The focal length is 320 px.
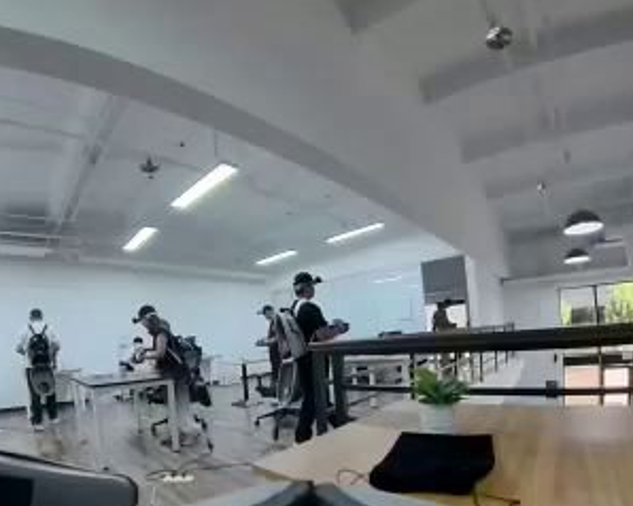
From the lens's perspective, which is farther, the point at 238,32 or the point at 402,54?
the point at 402,54

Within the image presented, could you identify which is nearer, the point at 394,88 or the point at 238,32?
the point at 238,32

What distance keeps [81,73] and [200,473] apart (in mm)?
2735

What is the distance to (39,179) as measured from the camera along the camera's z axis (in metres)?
3.735

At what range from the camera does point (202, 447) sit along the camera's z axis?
2.671 meters

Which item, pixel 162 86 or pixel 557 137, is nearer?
pixel 162 86

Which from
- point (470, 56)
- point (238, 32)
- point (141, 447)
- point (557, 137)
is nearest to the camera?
point (238, 32)

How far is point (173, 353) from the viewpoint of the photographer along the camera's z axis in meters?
3.206

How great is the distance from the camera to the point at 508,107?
12.203ft

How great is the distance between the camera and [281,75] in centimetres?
189.0

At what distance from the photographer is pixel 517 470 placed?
0.483m

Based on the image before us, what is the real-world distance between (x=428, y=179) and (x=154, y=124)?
122.55 inches

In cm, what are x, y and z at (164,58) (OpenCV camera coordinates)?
(-67.3, -91.7, 133.3)

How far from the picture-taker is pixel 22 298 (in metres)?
4.143

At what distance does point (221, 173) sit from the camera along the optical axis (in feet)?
11.495

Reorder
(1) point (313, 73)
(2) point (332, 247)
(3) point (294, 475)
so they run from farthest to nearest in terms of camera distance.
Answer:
(2) point (332, 247) > (1) point (313, 73) > (3) point (294, 475)

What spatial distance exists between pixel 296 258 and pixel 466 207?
11.149ft

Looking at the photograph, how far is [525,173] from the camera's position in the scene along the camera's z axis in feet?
15.722

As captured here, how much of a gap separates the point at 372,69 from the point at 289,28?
3.563ft

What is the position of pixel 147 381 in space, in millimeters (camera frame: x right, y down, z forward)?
(-1570, 1136, 2566)

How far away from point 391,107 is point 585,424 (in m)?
3.000

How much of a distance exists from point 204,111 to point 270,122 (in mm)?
357

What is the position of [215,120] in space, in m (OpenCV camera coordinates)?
(-0.519, -0.712, 1.645)
